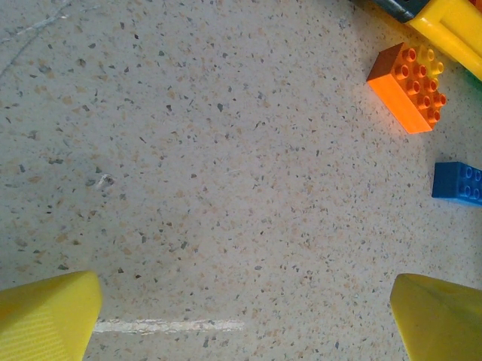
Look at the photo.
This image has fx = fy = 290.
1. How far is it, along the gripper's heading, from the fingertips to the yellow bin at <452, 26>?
The yellow bin at <452, 26>: 16.4 cm.
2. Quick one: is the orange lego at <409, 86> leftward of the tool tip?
No
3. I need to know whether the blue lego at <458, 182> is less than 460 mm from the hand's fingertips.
Yes
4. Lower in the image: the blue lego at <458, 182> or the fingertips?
The fingertips are lower in the image.
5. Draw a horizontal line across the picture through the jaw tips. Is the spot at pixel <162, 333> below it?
Yes.
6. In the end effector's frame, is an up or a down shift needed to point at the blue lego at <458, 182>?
It's down.
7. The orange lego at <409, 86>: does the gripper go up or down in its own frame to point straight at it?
It's up.
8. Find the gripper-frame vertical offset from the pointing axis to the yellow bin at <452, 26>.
You'd move 7.6 cm up.
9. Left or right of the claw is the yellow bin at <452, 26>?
I'd say right.
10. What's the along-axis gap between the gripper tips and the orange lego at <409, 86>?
14.8 cm from the fingertips.
